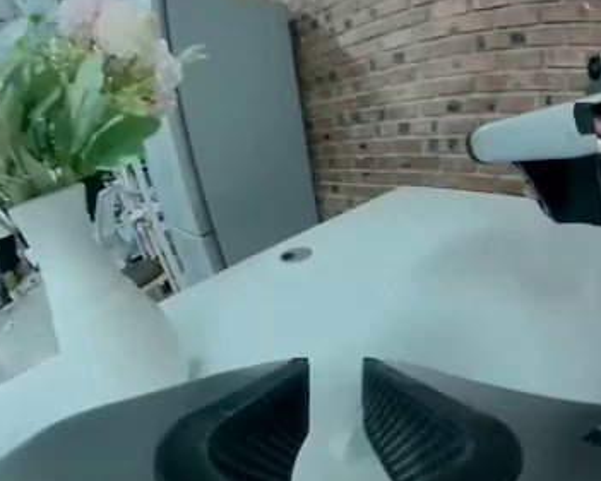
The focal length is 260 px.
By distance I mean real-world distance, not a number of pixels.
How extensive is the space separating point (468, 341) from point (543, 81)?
69.3cm

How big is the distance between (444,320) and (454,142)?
65.2 cm

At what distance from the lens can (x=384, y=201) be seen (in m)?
0.636

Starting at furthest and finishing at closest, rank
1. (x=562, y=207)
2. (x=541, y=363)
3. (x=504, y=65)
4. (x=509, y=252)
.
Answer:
(x=504, y=65), (x=509, y=252), (x=541, y=363), (x=562, y=207)

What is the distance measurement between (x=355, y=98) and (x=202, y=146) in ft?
1.841

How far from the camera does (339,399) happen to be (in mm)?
193

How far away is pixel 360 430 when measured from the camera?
0.542 feet

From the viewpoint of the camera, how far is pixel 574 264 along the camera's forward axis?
0.242m

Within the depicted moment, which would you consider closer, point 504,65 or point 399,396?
point 399,396

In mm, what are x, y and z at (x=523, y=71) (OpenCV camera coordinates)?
(553, -435, 438)

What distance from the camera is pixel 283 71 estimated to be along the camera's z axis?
893 mm

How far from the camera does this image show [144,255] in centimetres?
156.1

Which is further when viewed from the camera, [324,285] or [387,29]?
[387,29]

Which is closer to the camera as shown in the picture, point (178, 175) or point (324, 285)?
point (324, 285)

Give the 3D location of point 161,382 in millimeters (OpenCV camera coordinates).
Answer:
(-119, 119, 195)

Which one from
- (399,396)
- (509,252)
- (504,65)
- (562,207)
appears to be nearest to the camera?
(399,396)

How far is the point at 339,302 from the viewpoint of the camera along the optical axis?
0.310 metres

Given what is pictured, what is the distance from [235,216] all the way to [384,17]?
2.753 feet

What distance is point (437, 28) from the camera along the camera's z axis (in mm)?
547

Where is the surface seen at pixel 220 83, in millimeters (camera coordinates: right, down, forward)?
(-273, -508, 758)

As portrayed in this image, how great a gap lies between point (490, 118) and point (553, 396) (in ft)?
2.334

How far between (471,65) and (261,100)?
2.281ft

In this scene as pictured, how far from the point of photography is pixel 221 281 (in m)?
0.412
